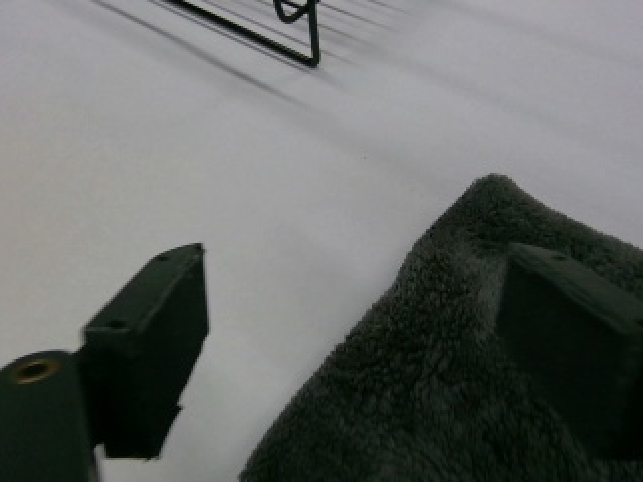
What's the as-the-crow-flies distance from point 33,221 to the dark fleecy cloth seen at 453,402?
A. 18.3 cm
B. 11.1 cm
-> A. 18.3 cm
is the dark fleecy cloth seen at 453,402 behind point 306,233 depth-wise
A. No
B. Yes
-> A. No
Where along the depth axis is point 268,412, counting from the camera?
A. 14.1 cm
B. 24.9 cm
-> A. 14.1 cm
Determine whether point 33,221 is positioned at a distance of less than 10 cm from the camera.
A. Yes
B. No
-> B. No
